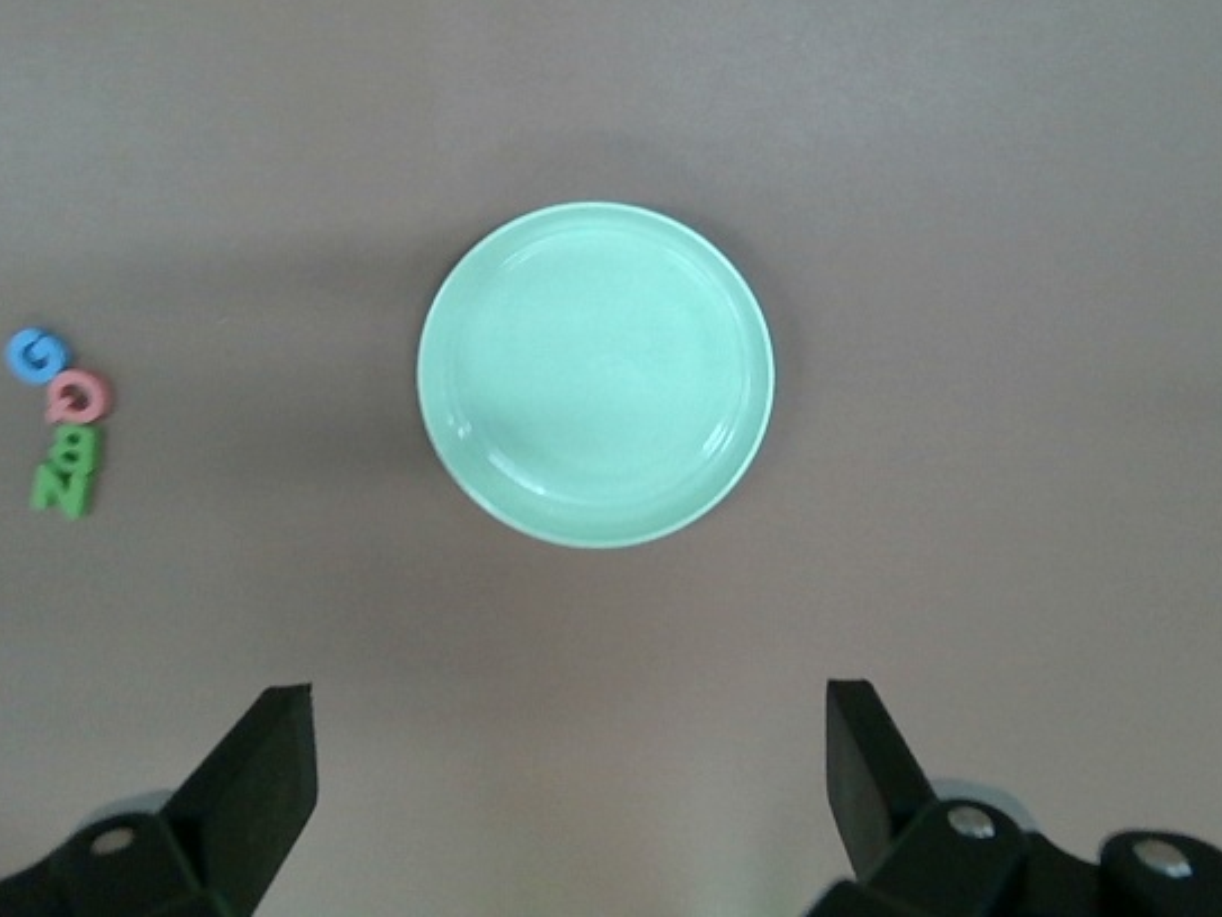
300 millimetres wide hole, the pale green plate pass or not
yep
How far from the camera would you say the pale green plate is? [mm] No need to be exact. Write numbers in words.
five hundred two millimetres
